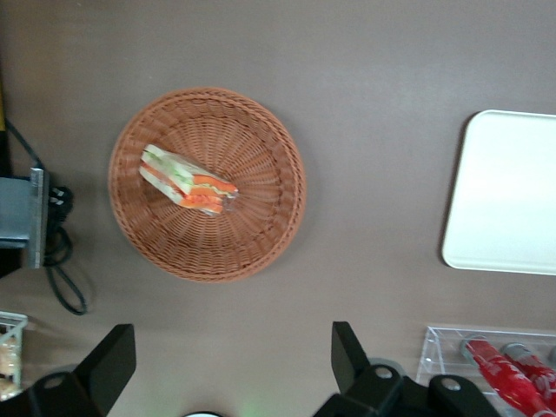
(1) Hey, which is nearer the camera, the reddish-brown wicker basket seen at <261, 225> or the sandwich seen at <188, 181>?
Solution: That's the sandwich.
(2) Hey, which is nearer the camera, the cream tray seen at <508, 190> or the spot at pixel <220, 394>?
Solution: That's the cream tray seen at <508, 190>.
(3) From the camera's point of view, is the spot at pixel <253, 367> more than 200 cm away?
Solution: no
